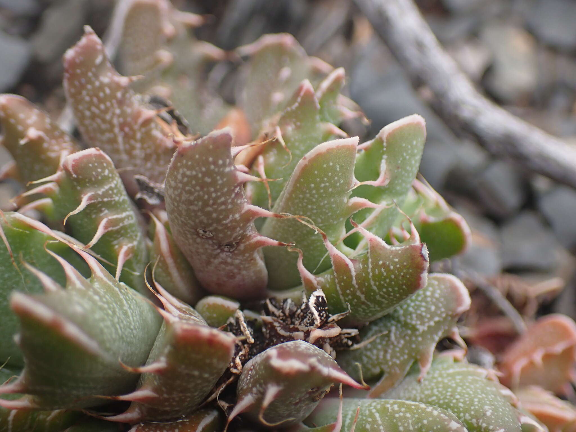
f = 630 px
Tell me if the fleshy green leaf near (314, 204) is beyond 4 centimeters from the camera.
yes
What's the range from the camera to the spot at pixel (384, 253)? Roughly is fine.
9 centimeters
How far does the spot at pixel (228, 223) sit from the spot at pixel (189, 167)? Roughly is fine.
1 centimeter
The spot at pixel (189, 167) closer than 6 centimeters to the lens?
no
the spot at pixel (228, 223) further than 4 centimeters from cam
yes
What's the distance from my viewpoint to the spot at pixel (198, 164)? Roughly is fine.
8 centimeters
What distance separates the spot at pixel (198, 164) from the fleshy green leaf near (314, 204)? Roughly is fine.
2 centimeters
